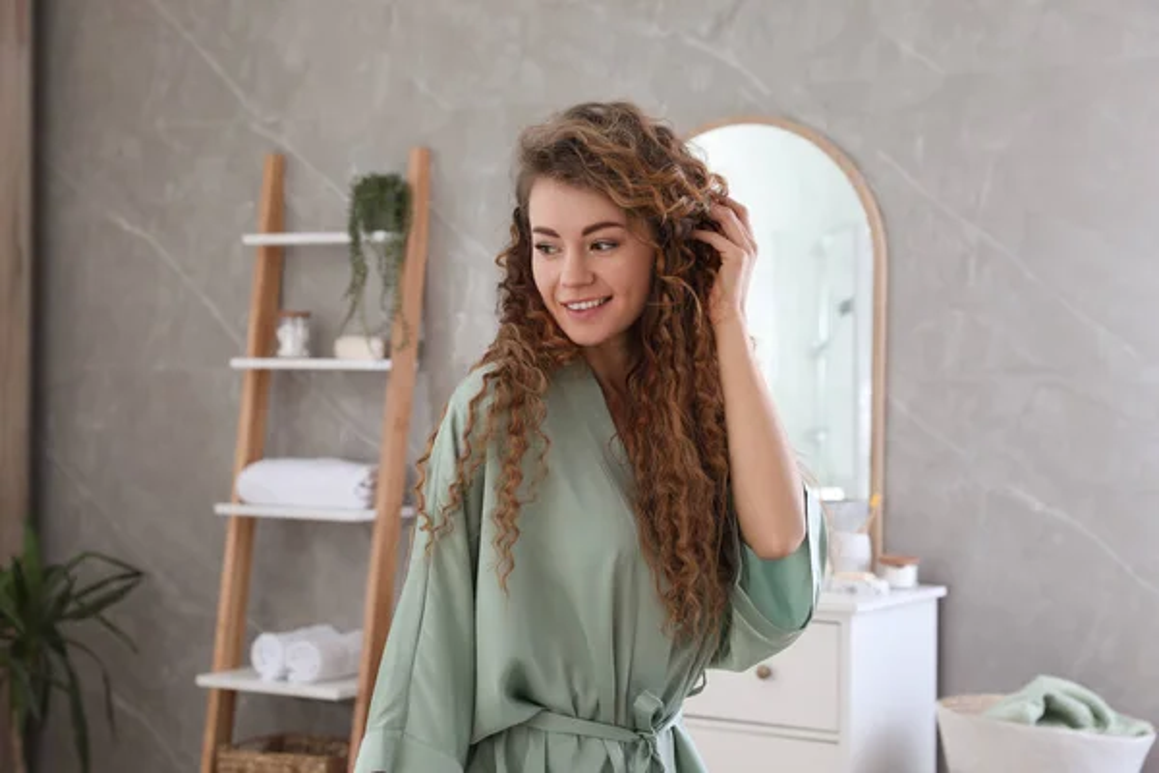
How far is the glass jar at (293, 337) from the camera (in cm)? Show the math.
Edge pixels: (293, 311), (293, 358)
Actual size ≈ 12.6 cm
Size in the image = 358 − 311 = 47 px
Focal length ≈ 1520 px
Distance = focal length × actual size ÷ size in the image = 1520 × 12.6 ÷ 47 = 407.5 cm
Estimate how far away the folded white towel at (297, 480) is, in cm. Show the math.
Edge pixels: (236, 479), (374, 486)
Actual size ≈ 35.7 cm
Size in the image = √((374 − 236)² + (486 − 479)²) = 138 px
Distance = focal length × actual size ÷ size in the image = 1520 × 35.7 ÷ 138 = 393.2 cm
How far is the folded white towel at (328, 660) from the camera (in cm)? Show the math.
Edge pixels: (285, 663), (361, 652)
Actual size ≈ 19.4 cm
Size in the image = √((361 − 285)² + (663 − 652)²) = 77 px
Distance = focal length × actual size ÷ size in the image = 1520 × 19.4 ÷ 77 = 383.0 cm
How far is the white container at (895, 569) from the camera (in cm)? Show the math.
Edge pixels: (877, 571), (918, 571)
Actual size ≈ 9.3 cm
Size in the image = 918 − 877 = 41 px
Distance = focal length × actual size ÷ size in the image = 1520 × 9.3 ÷ 41 = 344.8 cm
